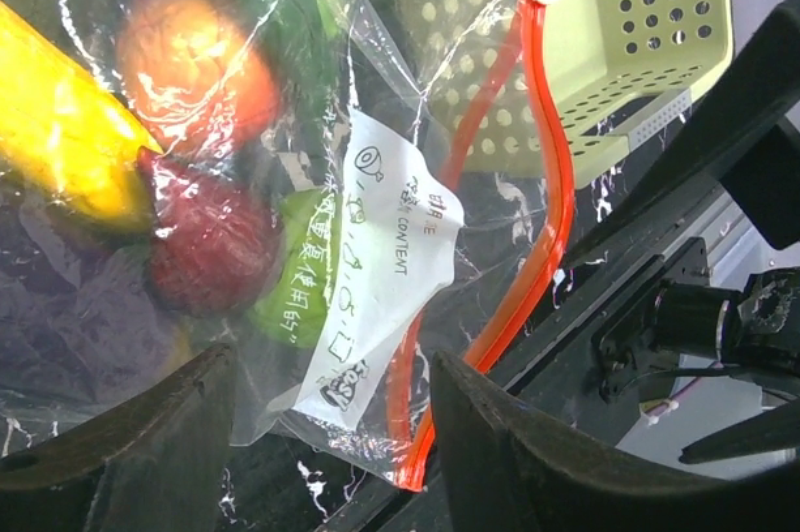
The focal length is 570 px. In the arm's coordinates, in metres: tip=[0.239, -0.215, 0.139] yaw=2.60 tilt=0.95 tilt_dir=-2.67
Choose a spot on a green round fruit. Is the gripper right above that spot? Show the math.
Green round fruit: pixel (290, 312)
Going straight down, the gripper lands at: (231, 326)
Gap right in the picture ≈ 0.019 m
Gap up in the picture ≈ 0.004 m
Picture right, in the arm's axes = (cos(yaw), sin(yaw)) = (cos(2.60), sin(2.60)) = (-0.857, 0.516)
Picture up, in the arm's axes = (-sin(yaw), cos(yaw)) = (-0.516, -0.857)
Move = gap right × picture right + gap up × picture up = 0.019 × (-0.857, 0.516) + 0.004 × (-0.516, -0.857) = (-0.018, 0.006) m
Goal = tip + move = (0.239, -0.215) + (-0.018, 0.006) = (0.221, -0.209) m
Length of the move = √((-0.018)² + 0.006²) = 0.019 m
Lined up (within 0.02 m)? 0.019 < 0.02, so yes
